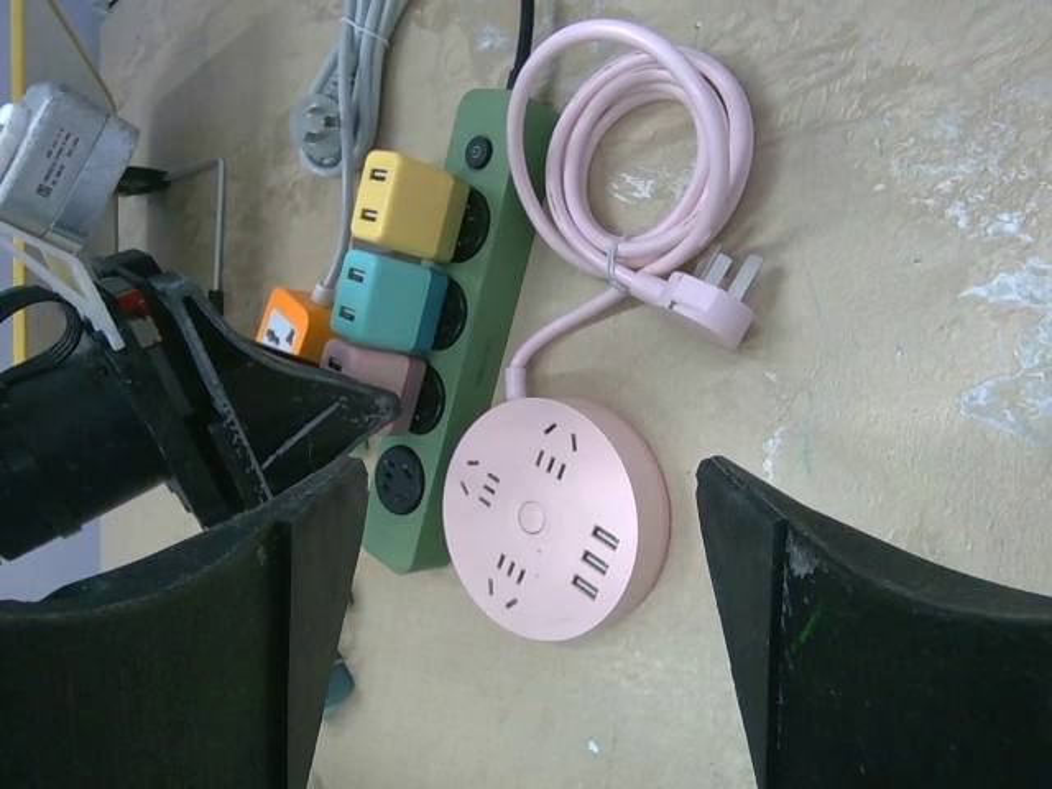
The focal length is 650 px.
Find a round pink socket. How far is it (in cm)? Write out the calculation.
Pixel: (549, 518)
Opposite edges: (556, 400), (556, 641)
Size in pixels = 641 − 400 = 241 px
Real size ≈ 10.5 cm
Distance = focal length × real size / size in pixels = 650 × 10.5 / 241 = 28.3 cm
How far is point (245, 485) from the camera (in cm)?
24.5
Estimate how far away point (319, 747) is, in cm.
42.6
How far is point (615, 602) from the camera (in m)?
0.262
